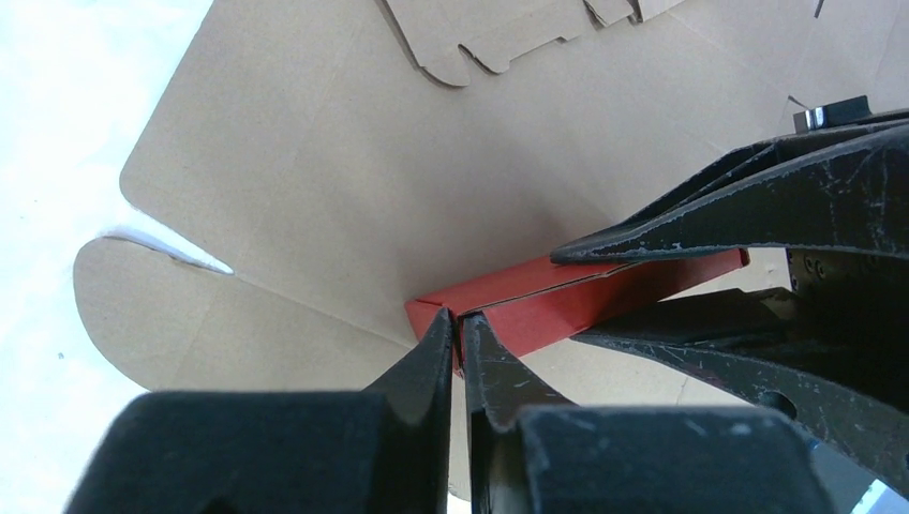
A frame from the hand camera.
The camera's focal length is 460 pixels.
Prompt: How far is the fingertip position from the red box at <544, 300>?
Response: 29mm.

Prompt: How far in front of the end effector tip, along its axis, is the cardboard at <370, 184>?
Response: 90mm.

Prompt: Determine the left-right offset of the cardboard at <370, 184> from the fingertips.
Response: Left 45mm.

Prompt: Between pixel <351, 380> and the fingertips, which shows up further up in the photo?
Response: The fingertips.

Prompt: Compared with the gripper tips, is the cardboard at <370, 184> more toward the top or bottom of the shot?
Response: Top.

